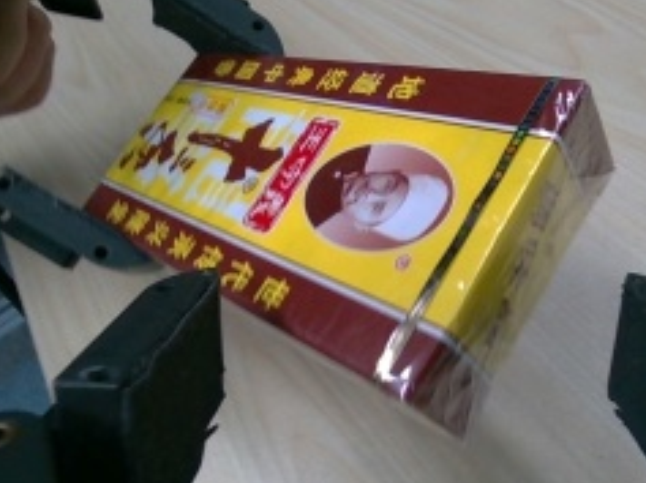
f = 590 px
At what distance from the camera does the plastic-wrapped box at column 377, row 189 appear?
~0.104 meters.
What's the plastic-wrapped box at column 377, row 189's width?
~0.055 meters.
